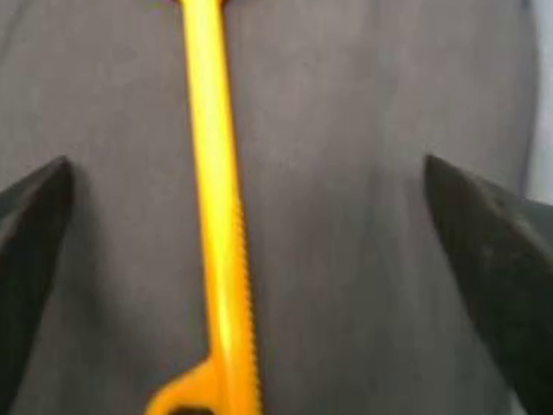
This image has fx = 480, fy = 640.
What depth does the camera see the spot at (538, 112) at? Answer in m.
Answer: Around 0.16 m.
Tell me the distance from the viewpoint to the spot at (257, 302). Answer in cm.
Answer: Around 14 cm.
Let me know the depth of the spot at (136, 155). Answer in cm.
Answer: 13 cm, roughly.
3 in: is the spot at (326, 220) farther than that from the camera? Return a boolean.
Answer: True
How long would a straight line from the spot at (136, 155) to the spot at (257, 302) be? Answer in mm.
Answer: Around 46 mm.
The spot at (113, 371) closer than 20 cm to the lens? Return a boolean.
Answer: True
